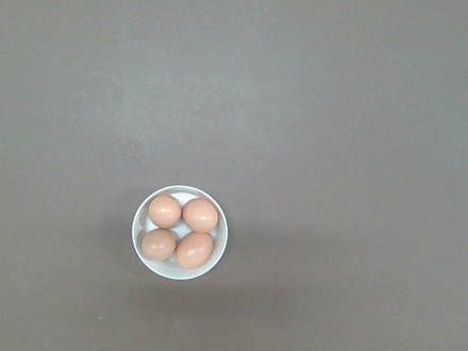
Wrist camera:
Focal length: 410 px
Input: If the ratio of the length of the orange-brown egg located at (x=159, y=244) to the length of the bowl located at (x=168, y=268) were reported as greater than 1, would that be an error?
a. yes
b. no
Output: a
Input: If someone subtracted the length of the bowl located at (x=168, y=268) from the length of the orange-brown egg located at (x=159, y=244) and got a positive number, did they make an error?
a. yes
b. no
Output: a
